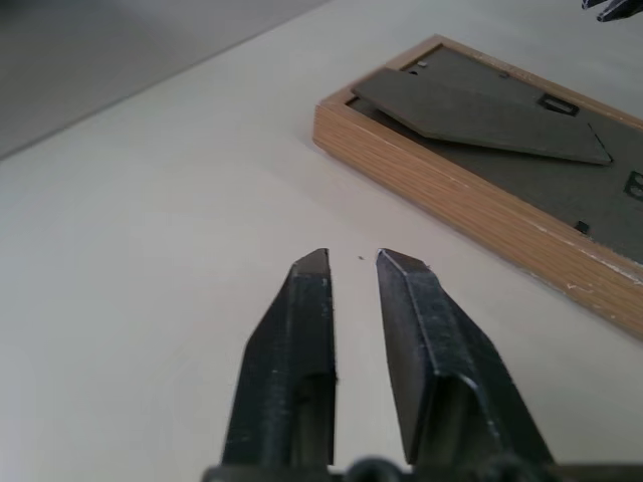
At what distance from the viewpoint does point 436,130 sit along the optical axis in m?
0.176

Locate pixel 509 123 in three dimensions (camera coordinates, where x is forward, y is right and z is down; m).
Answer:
(0.191, 0.092, -0.058)

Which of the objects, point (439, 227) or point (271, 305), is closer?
point (271, 305)

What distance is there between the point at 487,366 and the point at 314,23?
276 mm

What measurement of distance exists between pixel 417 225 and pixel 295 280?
0.112 m

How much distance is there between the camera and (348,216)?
17.7 cm

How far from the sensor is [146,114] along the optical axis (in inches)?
7.94

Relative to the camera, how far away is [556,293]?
0.538ft

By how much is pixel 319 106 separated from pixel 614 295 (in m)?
0.145

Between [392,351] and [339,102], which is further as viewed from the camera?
[339,102]

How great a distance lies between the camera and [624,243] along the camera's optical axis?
0.510 ft

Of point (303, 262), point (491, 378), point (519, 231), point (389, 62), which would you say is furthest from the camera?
point (389, 62)

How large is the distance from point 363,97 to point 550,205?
0.314 ft

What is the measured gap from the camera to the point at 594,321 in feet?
0.516

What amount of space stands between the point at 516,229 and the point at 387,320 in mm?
103

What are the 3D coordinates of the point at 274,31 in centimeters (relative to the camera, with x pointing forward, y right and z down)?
(26.3, -3.1, -14.2)

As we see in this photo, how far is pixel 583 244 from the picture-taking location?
15.1cm

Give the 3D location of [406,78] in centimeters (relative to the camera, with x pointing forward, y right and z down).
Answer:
(20.3, 4.4, -8.5)

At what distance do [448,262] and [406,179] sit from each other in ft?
0.138

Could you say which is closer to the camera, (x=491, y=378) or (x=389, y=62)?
(x=491, y=378)

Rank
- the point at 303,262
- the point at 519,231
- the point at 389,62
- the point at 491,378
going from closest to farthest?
the point at 491,378
the point at 303,262
the point at 519,231
the point at 389,62

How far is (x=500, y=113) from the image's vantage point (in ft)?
0.642

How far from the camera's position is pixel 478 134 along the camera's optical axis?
0.181 m
